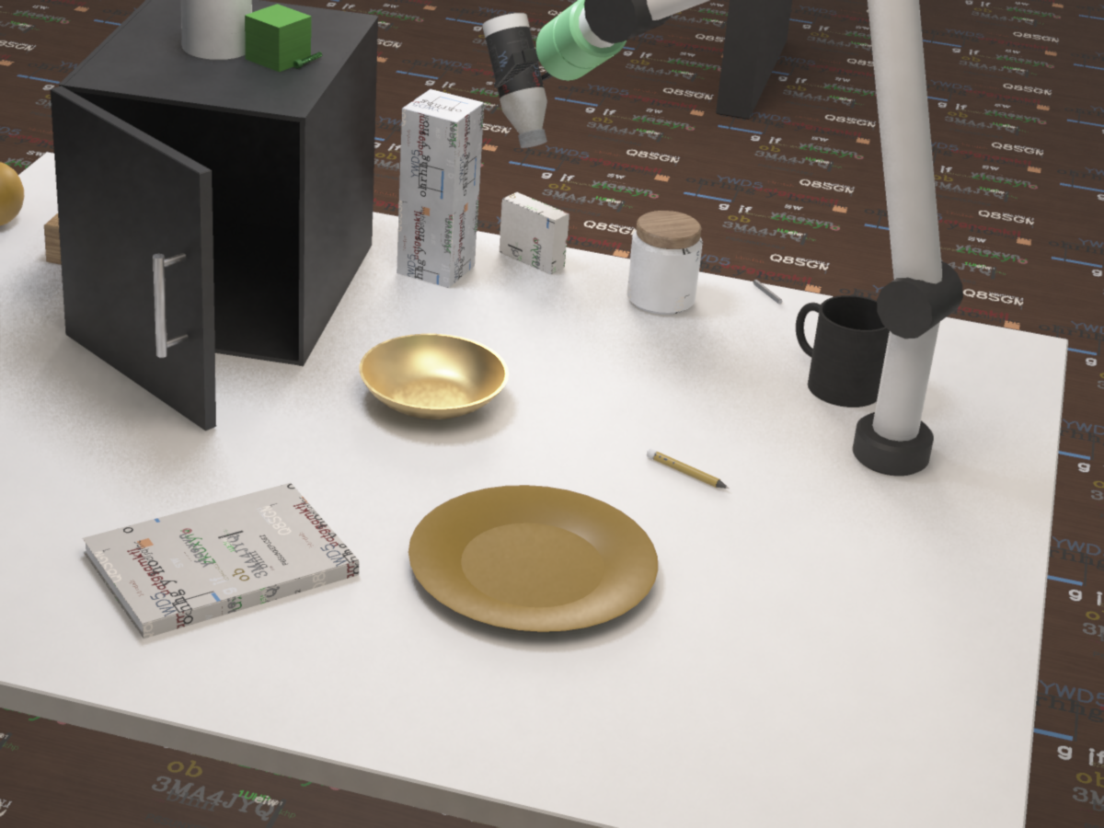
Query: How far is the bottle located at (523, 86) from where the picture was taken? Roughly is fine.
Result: 221 cm
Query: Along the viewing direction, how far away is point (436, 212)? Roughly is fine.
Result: 233 cm
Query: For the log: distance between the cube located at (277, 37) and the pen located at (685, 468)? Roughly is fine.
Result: 63 cm
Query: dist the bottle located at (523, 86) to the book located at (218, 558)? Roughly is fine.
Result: 67 cm
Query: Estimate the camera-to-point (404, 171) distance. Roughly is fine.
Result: 232 cm
